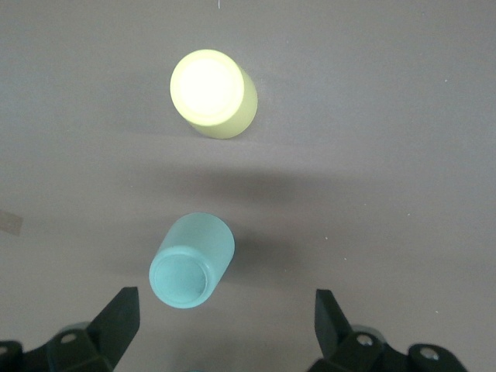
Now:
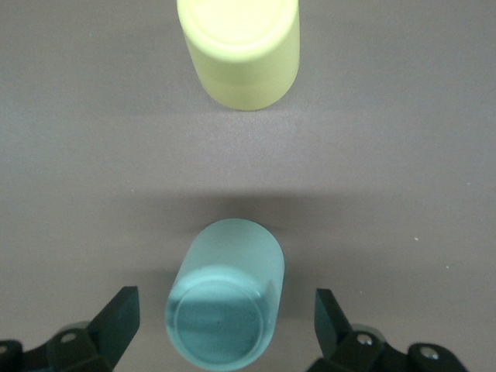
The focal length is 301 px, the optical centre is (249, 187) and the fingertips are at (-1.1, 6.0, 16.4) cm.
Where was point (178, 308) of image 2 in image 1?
[157, 268]
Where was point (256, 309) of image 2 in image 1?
[204, 275]
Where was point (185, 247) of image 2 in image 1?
[167, 227]
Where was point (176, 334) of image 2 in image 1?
[155, 284]
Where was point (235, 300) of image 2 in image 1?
[193, 268]
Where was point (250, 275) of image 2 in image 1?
[204, 254]
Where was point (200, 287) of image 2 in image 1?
[172, 257]
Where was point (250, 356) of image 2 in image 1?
[198, 300]
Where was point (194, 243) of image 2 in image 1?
[173, 227]
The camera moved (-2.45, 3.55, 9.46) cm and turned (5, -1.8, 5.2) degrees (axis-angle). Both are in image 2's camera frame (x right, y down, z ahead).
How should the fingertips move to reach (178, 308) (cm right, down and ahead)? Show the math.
In image 1: (157, 268)
Lens distortion: small
Corrected for the turn = (157, 268) rotated by (-5, 1.8, -5.2) degrees = (174, 304)
Shift in x = 174 - 178 = -4 px, too small to triangulate
Depth ~ 14.8 cm
Right of the camera = (x - centre x) * depth / focal length = (178 - 249) * 14.8 / 301 = -3.5 cm
Down from the camera = (y - centre y) * depth / focal length = (308 - 187) * 14.8 / 301 = 5.9 cm
Offset = (right, down, depth) - fingertips = (-3.5, 5.9, 14.8) - (-1.1, 6.0, 16.4) = (-2.4, -0.1, -1.6) cm
If I closed now, would that point be between the fingertips? maybe
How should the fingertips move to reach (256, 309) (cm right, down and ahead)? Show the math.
In image 1: (204, 275)
Lens distortion: small
Corrected for the turn = (204, 275) rotated by (-5, 1.8, -5.2) degrees = (222, 307)
Shift in x = 222 - 256 = -34 px
Pixels from centre = 222 - 249 = -27 px
Depth = (focal length * move right - pixels from centre * move ahead) / shift = (301 * (-2.45) - (-27) * 9.46) / (-34) = (-737.45 - (-255.42)) / (-34) = -482.03 / (-34) = 14.2 cm
Right of the camera = (x - centre x) * depth / focal length = (256 - 249) * 14.2 / 301 = 0.3 cm
Down from the camera = (y - centre y) * depth / focal length = (309 - 187) * 14.2 / 301 = 5.8 cm
Offset = (right, down, depth) - fingertips = (0.3, 5.8, 14.2) - (-1.1, 6.0, 16.4) = (1.4, -0.2, -2.2) cm
If I closed now, would that point be between the fingertips? yes
